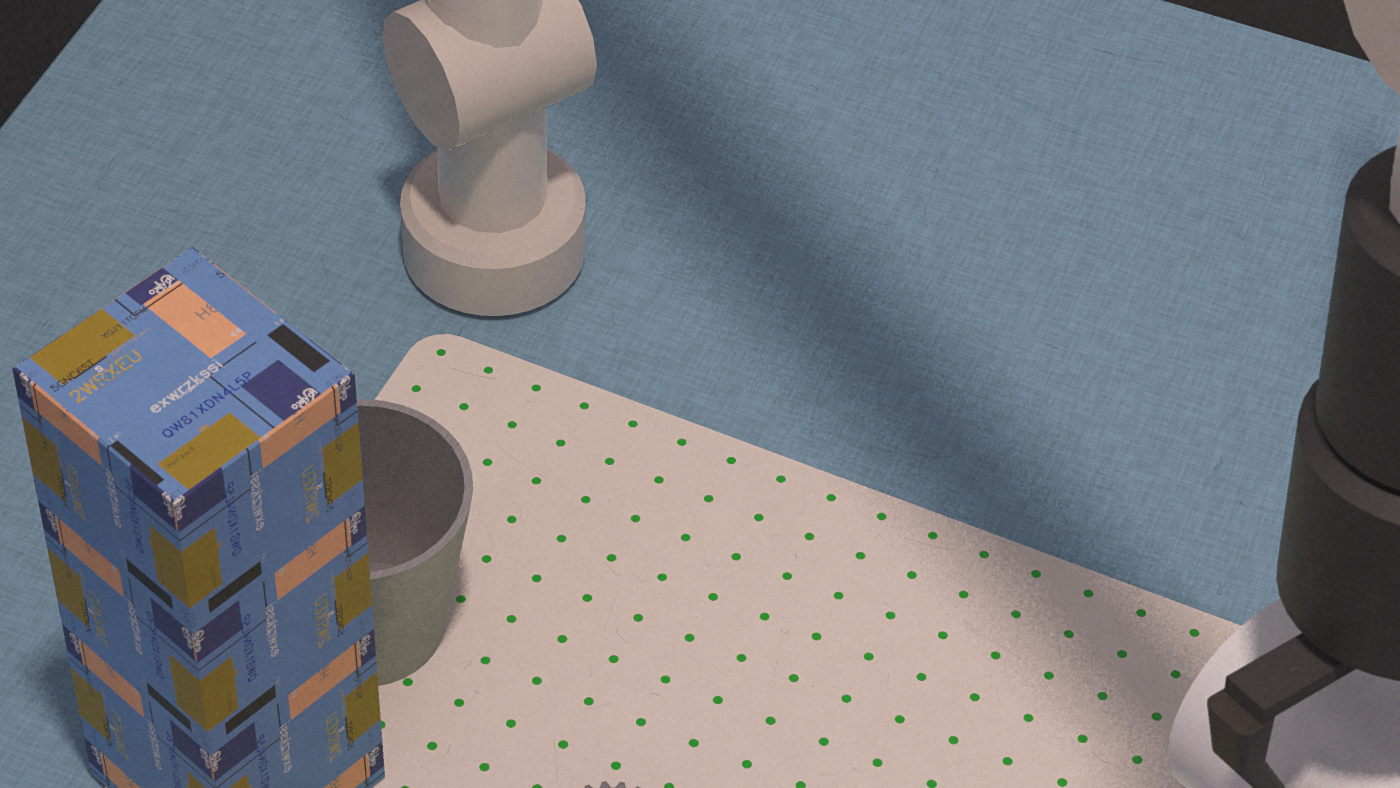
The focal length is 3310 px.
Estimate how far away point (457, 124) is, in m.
1.207
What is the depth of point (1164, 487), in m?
1.249
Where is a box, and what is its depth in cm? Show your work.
Pixel: (207, 539)
Edge pixels: (45, 535), (364, 511)
Span in pixels = √((364 - 45)² + (535 - 511)²) = 320 px
Actual span ≈ 10.2 cm
Depth = focal length · actual span / span in pixels = 3310 · 10.2 / 320 = 105.5 cm
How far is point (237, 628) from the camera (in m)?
1.018
